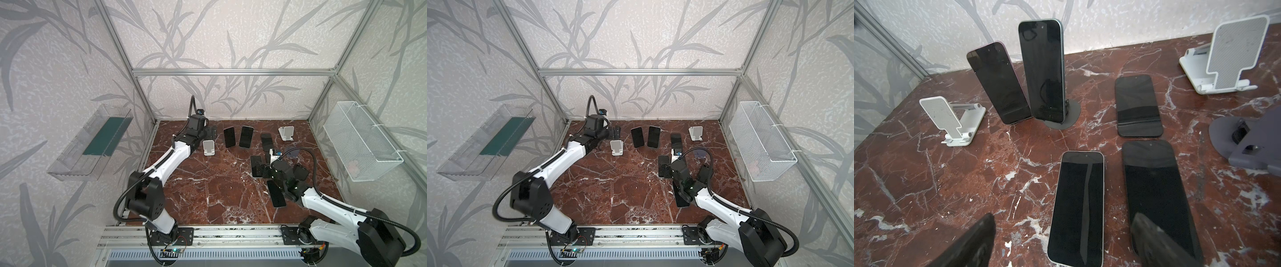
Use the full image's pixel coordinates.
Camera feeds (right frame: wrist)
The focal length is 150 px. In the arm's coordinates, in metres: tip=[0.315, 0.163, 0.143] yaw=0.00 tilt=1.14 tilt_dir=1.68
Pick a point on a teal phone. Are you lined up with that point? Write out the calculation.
Teal phone: at (1042, 69)
Where the gripper would land if it went straight down: (1085, 240)
Gap right in the image ≈ -0.032 m
Gap up in the image ≈ 0.204 m
Image right, in the arm's axes = (cos(yaw), sin(yaw)) = (cos(0.00), sin(0.00)) = (1.000, 0.000)
Image up, in the arm's axes = (-sin(yaw), cos(yaw)) = (0.000, 1.000)
Move = gap right × image right + gap up × image up = -0.032 × (1.000, 0.000) + 0.204 × (0.000, 1.000) = (-0.032, 0.204) m
Goal = tip + move = (0.315, 0.163) + (-0.032, 0.204) = (0.283, 0.367) m
Distance to move = √((-0.032)² + 0.204²) = 0.206 m
Lined up (within 0.02 m)? 0.206 ≥ 0.02, so no
